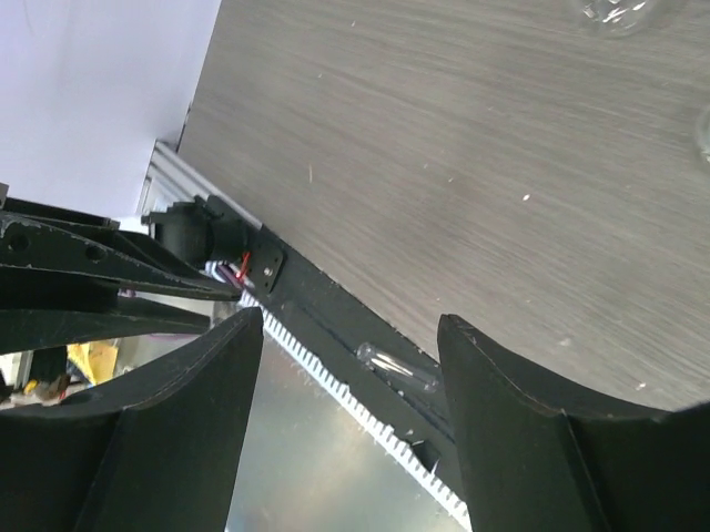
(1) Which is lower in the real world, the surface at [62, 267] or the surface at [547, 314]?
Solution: The surface at [547, 314].
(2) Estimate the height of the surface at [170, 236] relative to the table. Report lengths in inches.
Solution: ~5.3 inches.
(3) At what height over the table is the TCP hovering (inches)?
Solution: ~11.8 inches.
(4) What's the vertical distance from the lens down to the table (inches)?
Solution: ~16.4 inches.
